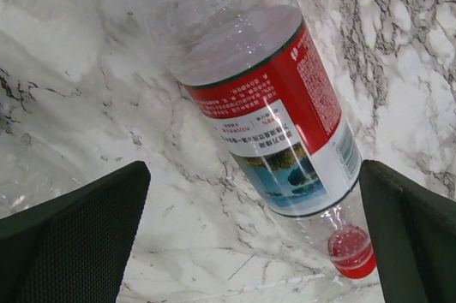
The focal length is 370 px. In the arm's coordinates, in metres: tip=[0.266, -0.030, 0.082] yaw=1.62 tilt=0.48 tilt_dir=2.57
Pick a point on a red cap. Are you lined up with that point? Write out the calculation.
Red cap: pixel (349, 242)
Spot straight below the gripper: (241, 143)
Offset right in the picture: about 0.079 m
Offset up in the picture: about -0.110 m
Picture right, in the arm's axes = (cos(yaw), sin(yaw)) = (cos(1.62), sin(1.62)) = (-0.049, 0.999)
Picture up, in the arm's axes = (-sin(yaw), cos(yaw)) = (-0.999, -0.049)
Move = offset right * picture right + offset up * picture up = 0.079 * (-0.049, 0.999) + (-0.110) * (-0.999, -0.049) = (0.106, 0.084) m
Goal = tip + move = (0.266, -0.030) + (0.106, 0.084) = (0.372, 0.054) m
Length of the move = sqrt(0.106^2 + 0.084^2) = 0.135 m
Lined up (within 0.02 m)? 0.135 >= 0.02, so no
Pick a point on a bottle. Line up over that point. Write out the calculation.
Bottle: pixel (311, 151)
Spot straight below the gripper: (241, 143)
Offset right in the picture: about 0.032 m
Offset up in the picture: about -0.007 m
Picture right, in the arm's axes = (cos(yaw), sin(yaw)) = (cos(1.62), sin(1.62)) = (-0.049, 0.999)
Picture up, in the arm's axes = (-sin(yaw), cos(yaw)) = (-0.999, -0.049)
Move = offset right * picture right + offset up * picture up = 0.032 * (-0.049, 0.999) + (-0.007) * (-0.999, -0.049) = (0.005, 0.032) m
Goal = tip + move = (0.266, -0.030) + (0.005, 0.032) = (0.271, 0.002) m
Length of the move = sqrt(0.005^2 + 0.032^2) = 0.032 m
Already lined up (within 0.02 m)? 0.032 >= 0.02, so no
